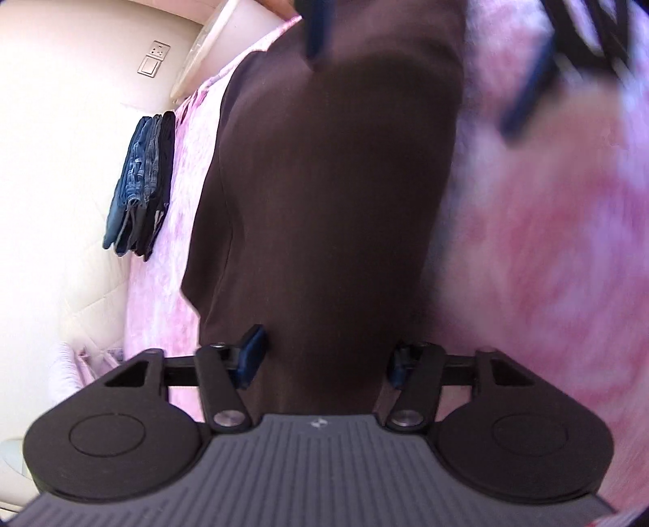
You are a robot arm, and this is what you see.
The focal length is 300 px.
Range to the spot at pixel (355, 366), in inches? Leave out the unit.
4.3
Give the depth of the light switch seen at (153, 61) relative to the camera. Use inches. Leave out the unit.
35.0
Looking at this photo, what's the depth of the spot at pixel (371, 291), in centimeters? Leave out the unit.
11.0
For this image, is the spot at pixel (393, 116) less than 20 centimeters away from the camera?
yes
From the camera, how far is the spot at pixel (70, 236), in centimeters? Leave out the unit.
71.9
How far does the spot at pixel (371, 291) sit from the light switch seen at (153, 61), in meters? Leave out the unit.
1.365
